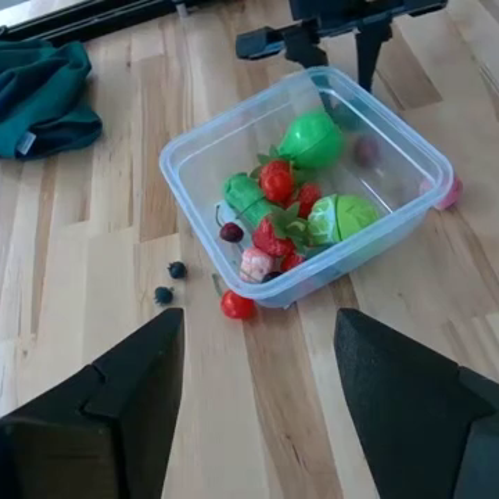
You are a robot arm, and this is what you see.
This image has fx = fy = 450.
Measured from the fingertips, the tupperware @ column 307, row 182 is 287 millimetres away.
